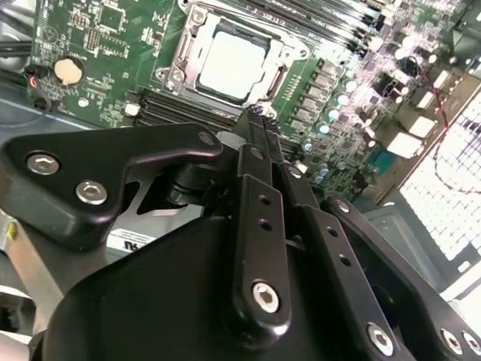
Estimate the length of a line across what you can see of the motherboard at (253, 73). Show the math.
Real span ≈ 30.6 cm
Edge pixels: (34, 73), (448, 73)
Span in the image = 448 - 34 = 414 px
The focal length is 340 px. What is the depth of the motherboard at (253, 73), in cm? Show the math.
Depth = focal length * real span / span in the image = 340 * 30.6 / 414 = 25.1 cm
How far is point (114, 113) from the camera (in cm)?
28.1
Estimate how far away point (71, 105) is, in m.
0.277
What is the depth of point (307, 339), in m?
0.066
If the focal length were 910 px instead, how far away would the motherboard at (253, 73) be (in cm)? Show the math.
Depth = focal length * real span / span in the image = 910 * 30.6 / 414 = 67.3 cm
